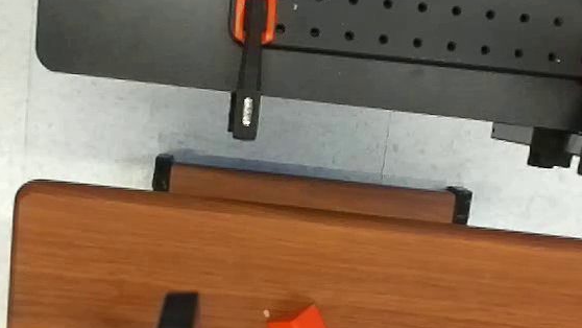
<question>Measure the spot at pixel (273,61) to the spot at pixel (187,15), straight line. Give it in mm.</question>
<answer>72 mm.</answer>
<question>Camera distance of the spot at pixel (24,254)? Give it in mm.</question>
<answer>558 mm.</answer>
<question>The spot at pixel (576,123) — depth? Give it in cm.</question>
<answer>59.1 cm.</answer>
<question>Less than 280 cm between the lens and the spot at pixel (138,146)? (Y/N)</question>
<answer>Y.</answer>
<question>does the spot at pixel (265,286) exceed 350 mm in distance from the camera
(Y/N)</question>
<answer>Y.</answer>
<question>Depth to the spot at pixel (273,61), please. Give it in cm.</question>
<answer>57.9 cm.</answer>
